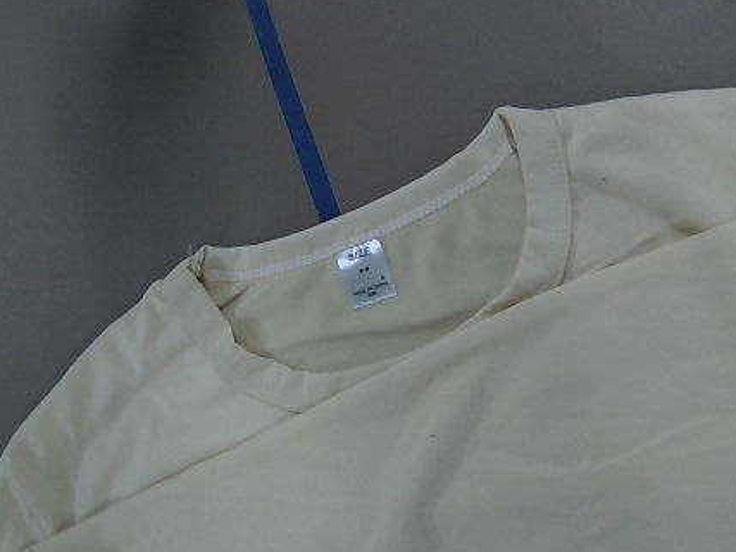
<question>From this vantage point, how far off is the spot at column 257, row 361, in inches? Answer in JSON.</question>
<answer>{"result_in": 14.1}</answer>
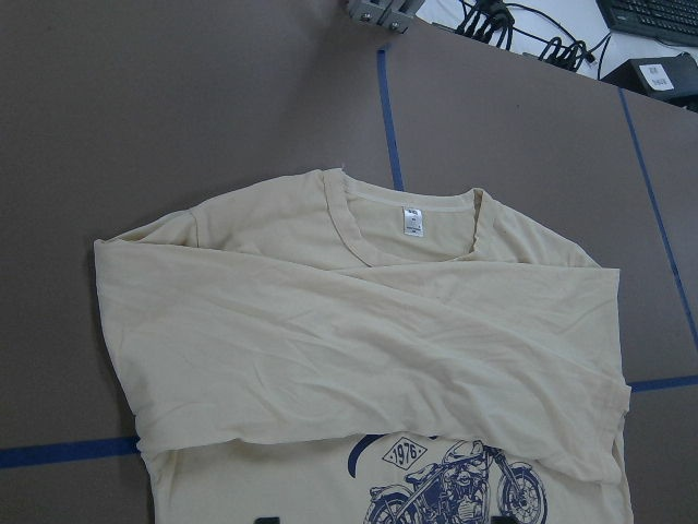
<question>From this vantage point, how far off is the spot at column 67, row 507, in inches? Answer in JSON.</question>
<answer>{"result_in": 10.8}</answer>
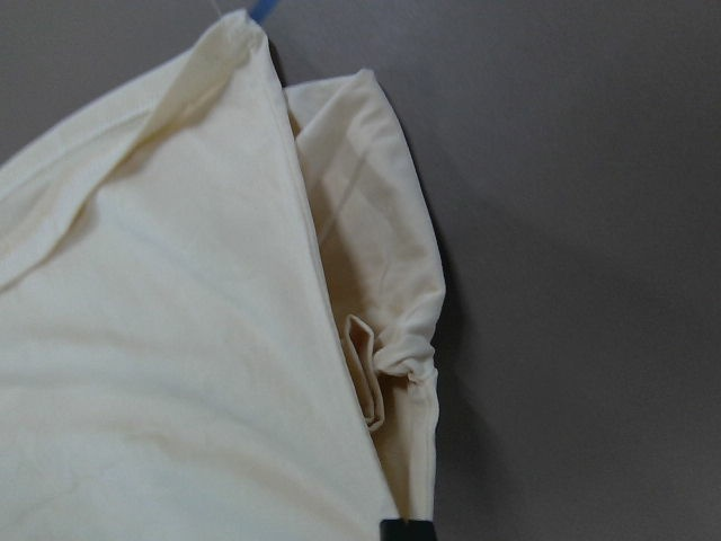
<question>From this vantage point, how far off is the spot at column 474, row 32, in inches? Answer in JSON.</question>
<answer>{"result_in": 9.8}</answer>
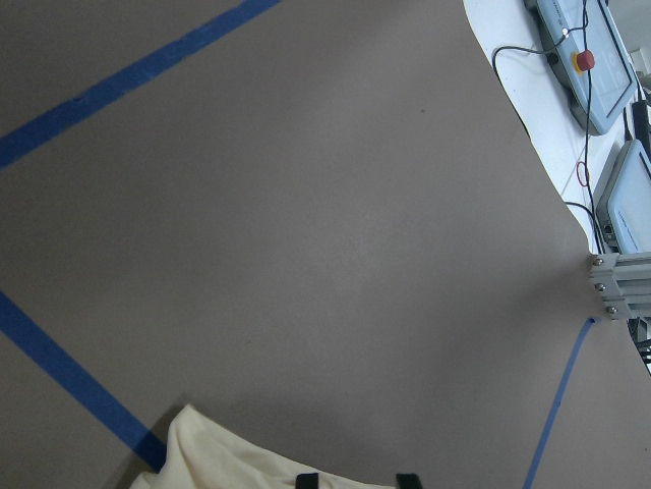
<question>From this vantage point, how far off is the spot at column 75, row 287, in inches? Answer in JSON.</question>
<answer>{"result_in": 7.9}</answer>
